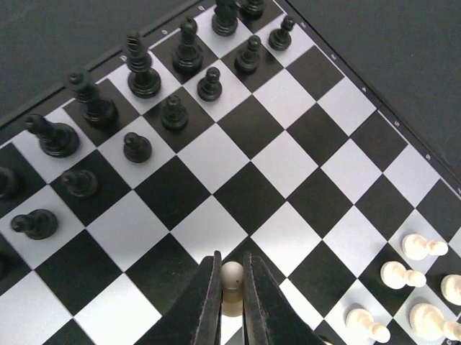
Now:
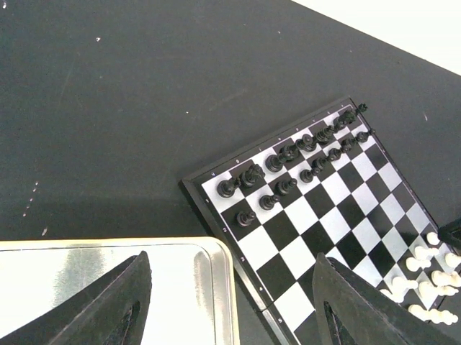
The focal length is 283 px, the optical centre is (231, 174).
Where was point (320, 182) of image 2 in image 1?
[176, 155]
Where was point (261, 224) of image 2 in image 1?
[31, 272]
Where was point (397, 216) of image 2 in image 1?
[364, 183]
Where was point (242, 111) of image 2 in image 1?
[20, 49]
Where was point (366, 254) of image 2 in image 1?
[286, 279]
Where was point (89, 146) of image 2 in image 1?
out of view
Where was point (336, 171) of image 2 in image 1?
[215, 123]
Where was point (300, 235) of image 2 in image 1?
[123, 274]
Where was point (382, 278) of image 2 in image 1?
[323, 319]
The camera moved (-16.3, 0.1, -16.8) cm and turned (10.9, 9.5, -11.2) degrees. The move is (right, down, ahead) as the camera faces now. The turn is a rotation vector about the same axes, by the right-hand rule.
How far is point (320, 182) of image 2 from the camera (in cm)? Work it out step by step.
In image 1: (176, 155)
Lens distortion: small
With the camera's turn undone = (176, 155) rotated by (-10.9, -9.5, 11.2) degrees = (125, 194)
Shift in x = 125 - 320 = -195 px
Pixels from centre = 125 - 231 = -106 px
Depth = (focal length · move right - pixels from centre · move ahead) / shift = (283 · (-16.3) - (-106) · (-16.8)) / (-195) = (-4612.9 - 1780.8) / (-195) = -6393.7 / (-195) = 32.8 cm
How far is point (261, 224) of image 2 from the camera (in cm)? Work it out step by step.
In image 1: (31, 272)
Lens distortion: small
With the camera's turn undone = (31, 272) rotated by (-10.9, -9.5, 11.2) degrees = (-98, 301)
Shift in x = -98 - 261 = -359 px
Pixels from centre = -98 - 231 = -329 px
Depth = (focal length · move right - pixels from centre · move ahead) / shift = (283 · (-16.3) - (-329) · (-16.8)) / (-359) = (-4612.9 - 5527.2) / (-359) = -10140.1 / (-359) = 28.2 cm
